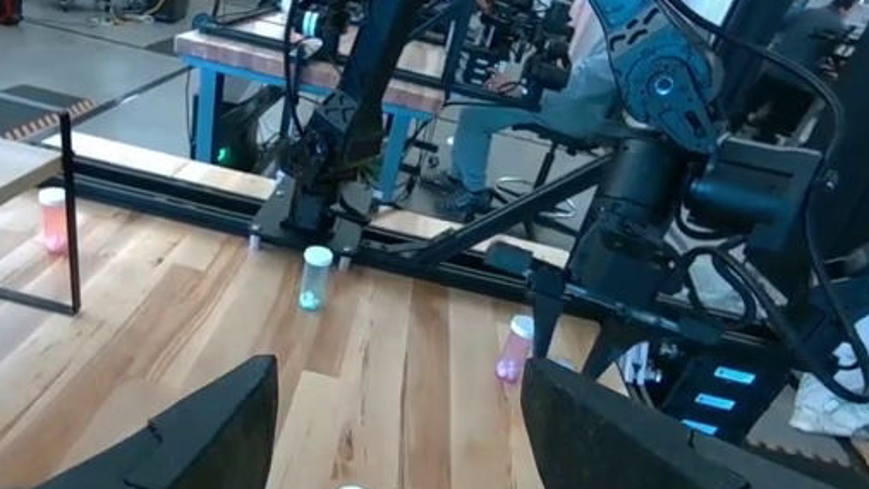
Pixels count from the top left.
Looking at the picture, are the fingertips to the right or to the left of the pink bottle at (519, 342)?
left

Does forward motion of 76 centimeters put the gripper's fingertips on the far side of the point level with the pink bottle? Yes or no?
Yes

